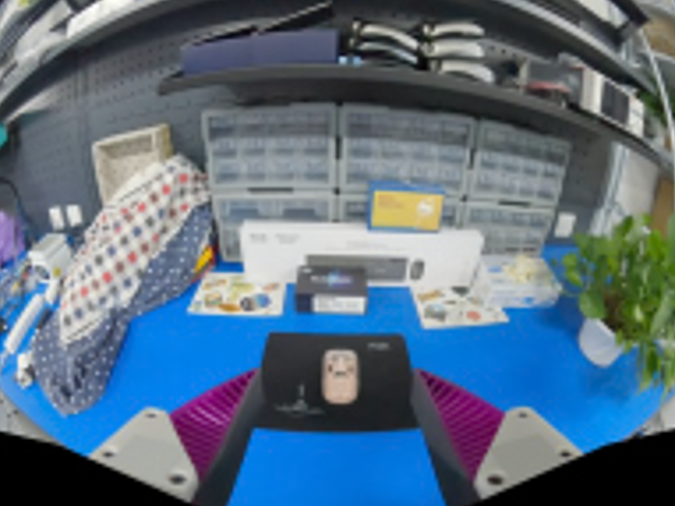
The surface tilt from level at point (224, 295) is 1°.
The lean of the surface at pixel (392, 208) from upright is 0°.
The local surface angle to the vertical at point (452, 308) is 90°.
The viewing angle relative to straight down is 58°.
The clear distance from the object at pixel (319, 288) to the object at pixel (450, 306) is 0.118m.
